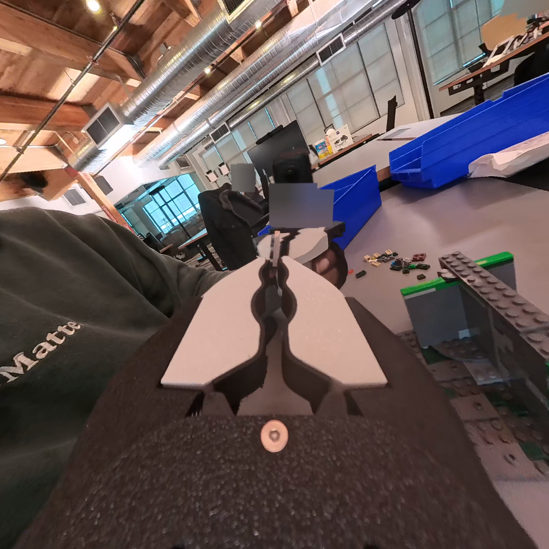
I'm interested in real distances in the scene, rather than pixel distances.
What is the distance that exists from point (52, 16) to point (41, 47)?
523mm

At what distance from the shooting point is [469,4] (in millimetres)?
4631

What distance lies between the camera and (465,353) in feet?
0.63

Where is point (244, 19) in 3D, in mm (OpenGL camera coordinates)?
(-355, 3057, -2766)

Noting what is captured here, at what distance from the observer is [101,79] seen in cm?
359.7

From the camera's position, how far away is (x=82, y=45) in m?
2.83

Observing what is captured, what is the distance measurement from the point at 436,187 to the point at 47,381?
27.13 inches

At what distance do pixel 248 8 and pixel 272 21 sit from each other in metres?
2.12

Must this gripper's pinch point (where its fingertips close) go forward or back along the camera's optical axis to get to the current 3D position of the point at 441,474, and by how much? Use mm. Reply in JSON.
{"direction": "back", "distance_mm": 100}

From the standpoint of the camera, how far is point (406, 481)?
43mm

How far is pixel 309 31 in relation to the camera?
430.8 centimetres

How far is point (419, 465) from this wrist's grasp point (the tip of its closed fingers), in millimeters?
113

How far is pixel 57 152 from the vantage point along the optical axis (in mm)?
4554

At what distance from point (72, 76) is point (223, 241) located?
3990 millimetres

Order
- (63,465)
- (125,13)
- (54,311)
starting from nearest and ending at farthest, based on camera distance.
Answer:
(63,465), (54,311), (125,13)

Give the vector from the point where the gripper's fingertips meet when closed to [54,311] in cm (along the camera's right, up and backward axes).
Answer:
(-24.8, -5.1, -11.6)

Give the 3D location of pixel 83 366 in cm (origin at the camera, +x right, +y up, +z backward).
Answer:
(-19.4, -9.3, -23.3)

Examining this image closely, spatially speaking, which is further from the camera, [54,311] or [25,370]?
[54,311]

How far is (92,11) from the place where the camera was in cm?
266.3

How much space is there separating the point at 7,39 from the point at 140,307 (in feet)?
11.69

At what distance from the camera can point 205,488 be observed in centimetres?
4.2

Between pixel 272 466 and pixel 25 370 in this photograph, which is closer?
pixel 272 466

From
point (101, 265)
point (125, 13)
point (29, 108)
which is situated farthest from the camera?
point (29, 108)

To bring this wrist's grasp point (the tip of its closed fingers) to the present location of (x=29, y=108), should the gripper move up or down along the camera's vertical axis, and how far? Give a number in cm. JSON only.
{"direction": "up", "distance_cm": 231.6}

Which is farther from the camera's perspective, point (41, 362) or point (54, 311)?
point (54, 311)

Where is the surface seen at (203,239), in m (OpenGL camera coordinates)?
(-1.109, 0.547, -3.595)

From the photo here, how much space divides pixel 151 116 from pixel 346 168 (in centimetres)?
391.0
